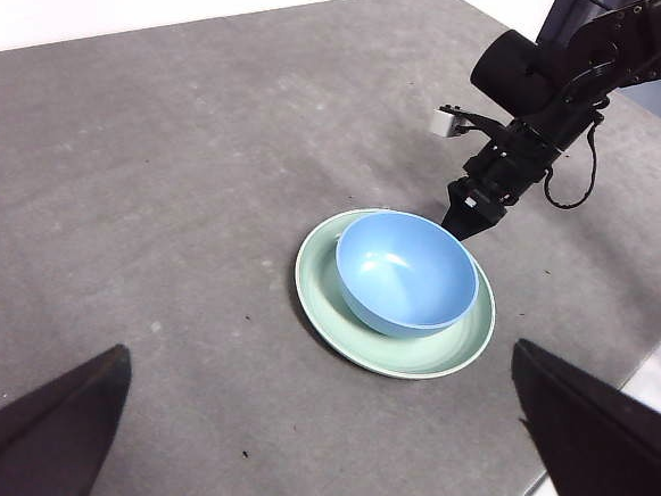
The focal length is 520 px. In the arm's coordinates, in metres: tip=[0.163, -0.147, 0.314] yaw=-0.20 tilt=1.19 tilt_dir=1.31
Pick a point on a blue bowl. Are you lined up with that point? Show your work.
Blue bowl: at (407, 274)
Spot straight below the gripper: below the picture
Error right in the picture ≈ 0.129 m
Error up in the picture ≈ 0.291 m
Picture right, in the arm's axes = (cos(yaw), sin(yaw)) = (cos(-0.20), sin(-0.20)) = (0.980, -0.199)
Picture up, in the arm's axes = (-sin(yaw), cos(yaw)) = (0.199, 0.980)
Move = error right × picture right + error up × picture up = 0.129 × (0.980, -0.199) + 0.291 × (0.199, 0.980) = (0.184, 0.260) m
Target = tip + move = (0.163, -0.147) + (0.184, 0.260) = (0.347, 0.113) m
Length of the move = √(0.184² + 0.260²) = 0.319 m
Lined up (within 0.02 m)? 0.319 ≥ 0.02, so no
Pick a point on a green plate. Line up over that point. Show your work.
Green plate: at (445, 352)
Spot straight below the gripper: below the picture
Error right in the picture ≈ 0.159 m
Error up in the picture ≈ 0.211 m
Picture right, in the arm's axes = (cos(yaw), sin(yaw)) = (cos(-0.20), sin(-0.20)) = (0.980, -0.199)
Picture up, in the arm's axes = (-sin(yaw), cos(yaw)) = (0.199, 0.980)
Move = error right × picture right + error up × picture up = 0.159 × (0.980, -0.199) + 0.211 × (0.199, 0.980) = (0.198, 0.175) m
Target = tip + move = (0.163, -0.147) + (0.198, 0.175) = (0.361, 0.028) m
Length of the move = √(0.198² + 0.175²) = 0.264 m
Lined up to begin with (within 0.02 m)? 0.264 ≥ 0.02, so no
